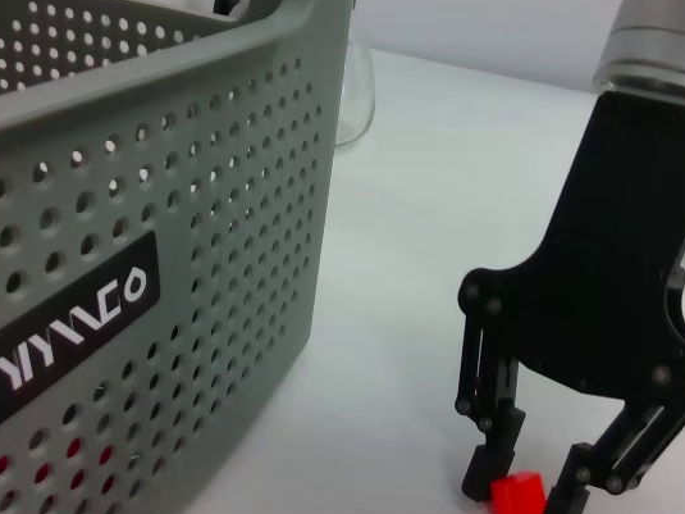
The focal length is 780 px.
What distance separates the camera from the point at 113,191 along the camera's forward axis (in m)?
0.177

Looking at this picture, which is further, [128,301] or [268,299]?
[268,299]

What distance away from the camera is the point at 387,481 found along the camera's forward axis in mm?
288

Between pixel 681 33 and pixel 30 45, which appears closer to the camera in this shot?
pixel 681 33

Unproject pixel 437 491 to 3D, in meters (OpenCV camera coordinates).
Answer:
(0.035, 0.086, 0.285)

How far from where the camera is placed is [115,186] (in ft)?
0.581

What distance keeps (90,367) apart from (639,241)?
148mm

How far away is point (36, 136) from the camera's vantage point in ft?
0.493

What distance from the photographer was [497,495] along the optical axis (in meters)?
0.272

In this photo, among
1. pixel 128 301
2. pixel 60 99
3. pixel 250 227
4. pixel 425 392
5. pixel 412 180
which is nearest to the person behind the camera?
pixel 60 99

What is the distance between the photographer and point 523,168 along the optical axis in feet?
1.891

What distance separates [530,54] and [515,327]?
2.059ft

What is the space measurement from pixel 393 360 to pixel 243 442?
0.085m

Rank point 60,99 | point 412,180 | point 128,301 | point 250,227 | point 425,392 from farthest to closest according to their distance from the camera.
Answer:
1. point 412,180
2. point 425,392
3. point 250,227
4. point 128,301
5. point 60,99

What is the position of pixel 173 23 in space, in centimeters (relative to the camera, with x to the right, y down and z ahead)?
(-7.5, -10.4, 34.9)

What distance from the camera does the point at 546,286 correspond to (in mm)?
232

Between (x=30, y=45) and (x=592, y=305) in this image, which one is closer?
(x=592, y=305)

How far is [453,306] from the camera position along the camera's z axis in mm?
398

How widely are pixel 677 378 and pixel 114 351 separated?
15.0 cm

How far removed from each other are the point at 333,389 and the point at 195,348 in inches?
4.30

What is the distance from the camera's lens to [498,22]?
805 millimetres

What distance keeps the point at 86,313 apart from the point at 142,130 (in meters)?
0.044

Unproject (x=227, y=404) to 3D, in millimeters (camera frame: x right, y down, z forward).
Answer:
(-39, 50, 265)
